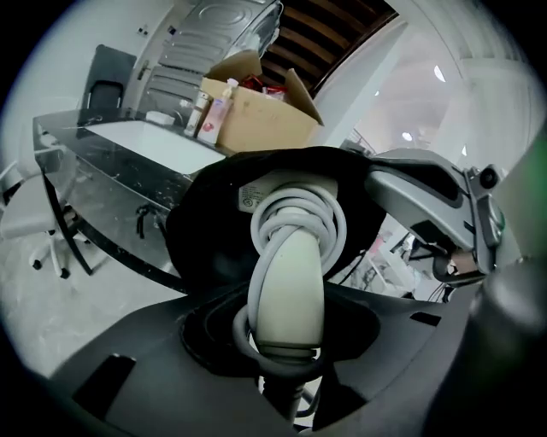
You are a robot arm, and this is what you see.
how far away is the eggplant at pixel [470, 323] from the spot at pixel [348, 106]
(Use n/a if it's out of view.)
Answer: n/a
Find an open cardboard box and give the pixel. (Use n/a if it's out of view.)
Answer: [257, 120]
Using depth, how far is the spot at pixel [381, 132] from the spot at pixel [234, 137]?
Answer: 530.7 cm
